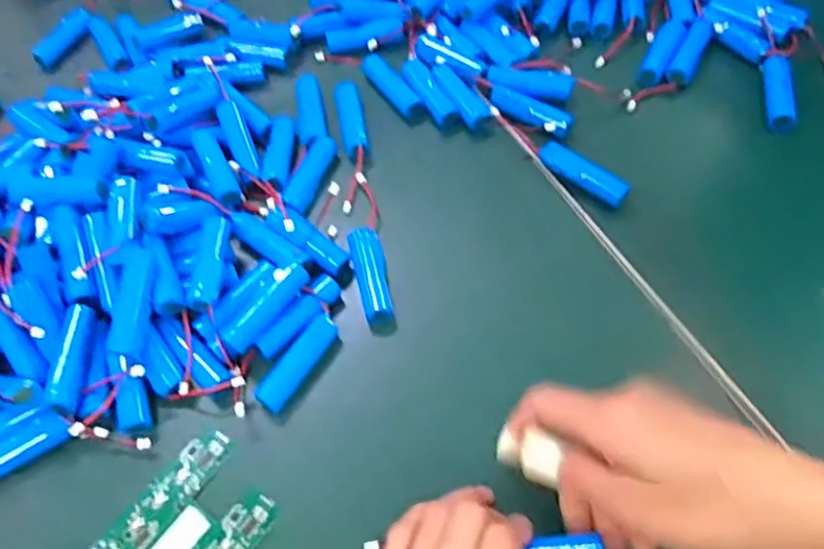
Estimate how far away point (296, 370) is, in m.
0.414
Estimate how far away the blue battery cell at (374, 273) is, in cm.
45.2
